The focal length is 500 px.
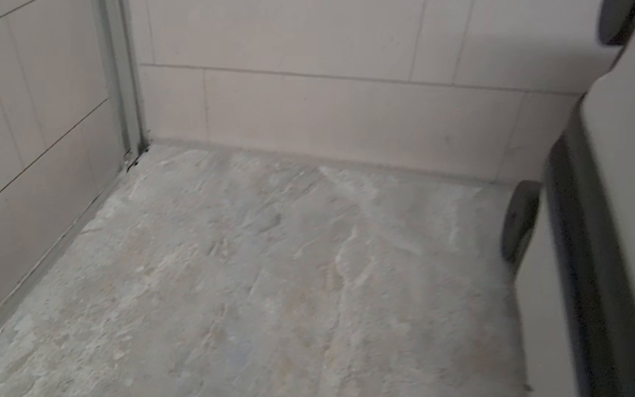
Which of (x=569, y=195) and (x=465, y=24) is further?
(x=465, y=24)

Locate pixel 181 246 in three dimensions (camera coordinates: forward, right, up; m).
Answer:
(0.435, -0.124, -0.041)

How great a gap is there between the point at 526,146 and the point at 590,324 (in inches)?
13.75

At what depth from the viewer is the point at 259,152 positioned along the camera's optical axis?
56.9cm

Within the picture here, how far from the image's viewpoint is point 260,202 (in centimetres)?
49.2

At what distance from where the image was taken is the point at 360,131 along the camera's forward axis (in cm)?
58.0

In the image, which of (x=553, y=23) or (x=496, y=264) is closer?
(x=496, y=264)

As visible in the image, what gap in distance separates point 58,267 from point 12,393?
0.13 metres

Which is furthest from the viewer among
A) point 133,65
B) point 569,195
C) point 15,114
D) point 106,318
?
point 133,65

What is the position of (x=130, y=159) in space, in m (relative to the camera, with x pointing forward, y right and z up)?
(0.577, -0.228, 0.044)

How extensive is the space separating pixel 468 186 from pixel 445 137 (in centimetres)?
5.9

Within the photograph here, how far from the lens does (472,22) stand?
51.6 centimetres

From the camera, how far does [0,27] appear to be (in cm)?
37.7

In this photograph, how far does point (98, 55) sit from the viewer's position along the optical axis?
509mm

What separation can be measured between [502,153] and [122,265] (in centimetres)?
39.0

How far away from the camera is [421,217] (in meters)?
0.49

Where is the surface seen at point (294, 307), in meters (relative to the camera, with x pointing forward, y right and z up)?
(0.385, -0.020, -0.080)

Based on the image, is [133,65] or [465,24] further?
[133,65]

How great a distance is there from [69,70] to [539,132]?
457 mm

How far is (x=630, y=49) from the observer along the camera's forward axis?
29.3cm

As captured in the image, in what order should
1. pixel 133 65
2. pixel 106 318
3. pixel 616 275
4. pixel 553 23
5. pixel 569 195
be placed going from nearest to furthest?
pixel 616 275
pixel 569 195
pixel 106 318
pixel 553 23
pixel 133 65

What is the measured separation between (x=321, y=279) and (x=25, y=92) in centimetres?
30.3

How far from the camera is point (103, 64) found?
0.52 metres
